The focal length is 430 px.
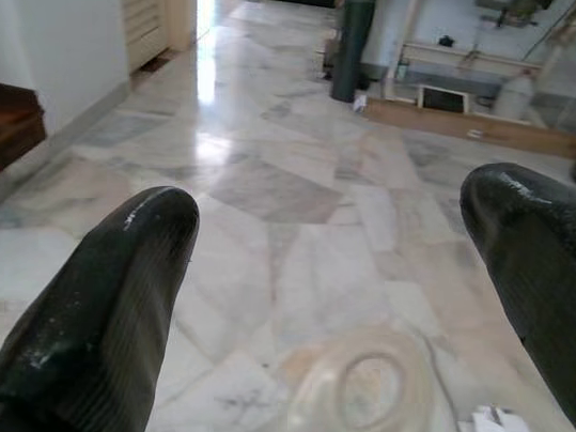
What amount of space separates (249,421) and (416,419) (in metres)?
0.365

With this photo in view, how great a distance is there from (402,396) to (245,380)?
14.18 inches

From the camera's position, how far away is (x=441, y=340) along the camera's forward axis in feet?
3.683

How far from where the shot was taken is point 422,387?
100.9 centimetres

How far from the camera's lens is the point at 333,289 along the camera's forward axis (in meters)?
1.213

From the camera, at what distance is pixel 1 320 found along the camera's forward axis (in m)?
0.978

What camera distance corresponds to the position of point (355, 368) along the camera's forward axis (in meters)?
1.024

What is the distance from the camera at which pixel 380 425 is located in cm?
92.8

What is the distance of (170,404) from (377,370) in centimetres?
48.0

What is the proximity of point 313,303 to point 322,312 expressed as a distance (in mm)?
37

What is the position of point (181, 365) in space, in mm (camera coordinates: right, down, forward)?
(-243, 338, 966)

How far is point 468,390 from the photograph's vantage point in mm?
1018

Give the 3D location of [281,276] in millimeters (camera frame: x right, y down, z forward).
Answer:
(-19, 172, 1224)

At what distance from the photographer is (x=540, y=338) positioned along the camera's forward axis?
0.260ft

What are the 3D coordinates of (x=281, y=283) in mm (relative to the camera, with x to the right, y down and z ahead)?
(-19, 190, 1199)

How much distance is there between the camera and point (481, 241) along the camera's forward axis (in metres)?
0.097
